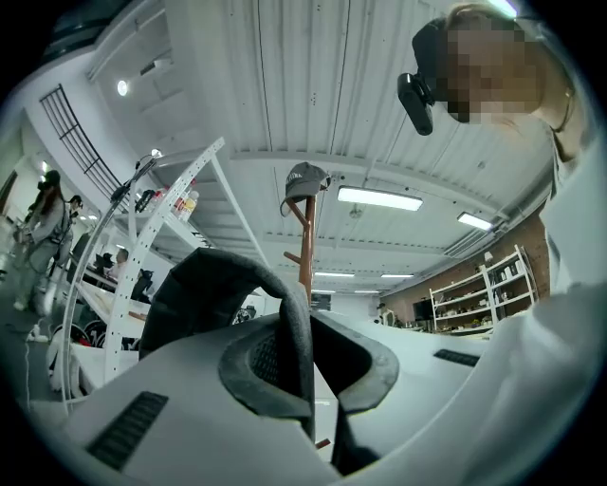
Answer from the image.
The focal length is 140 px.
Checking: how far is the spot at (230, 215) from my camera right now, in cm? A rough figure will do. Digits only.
108

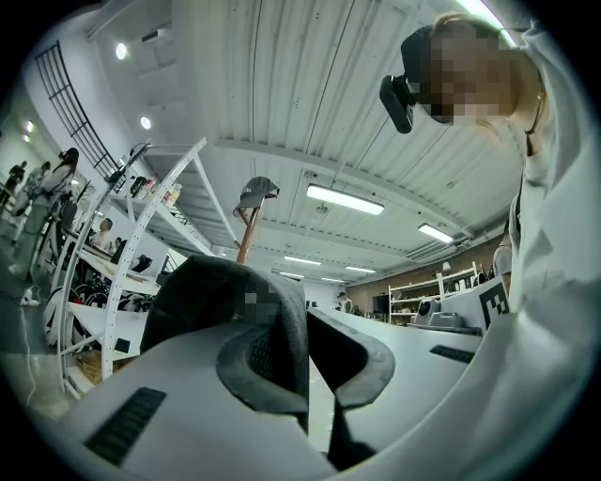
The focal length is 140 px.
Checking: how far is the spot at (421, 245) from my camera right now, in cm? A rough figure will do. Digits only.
339

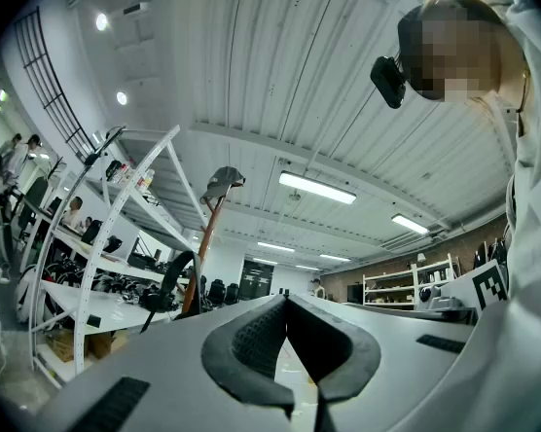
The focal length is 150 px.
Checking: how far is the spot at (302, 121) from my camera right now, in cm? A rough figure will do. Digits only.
157

